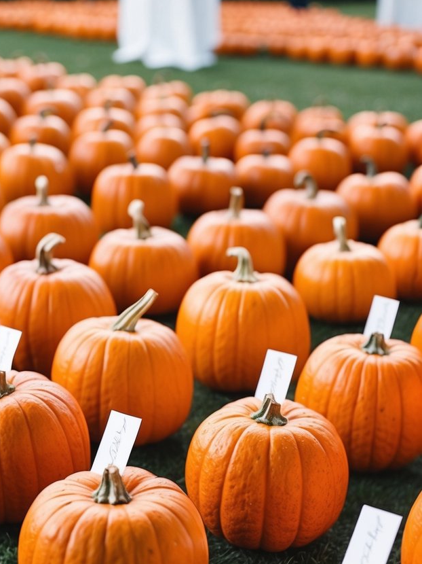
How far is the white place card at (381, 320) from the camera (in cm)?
253.5
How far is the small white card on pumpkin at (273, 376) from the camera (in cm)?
220.5
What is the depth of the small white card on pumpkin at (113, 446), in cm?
186.8
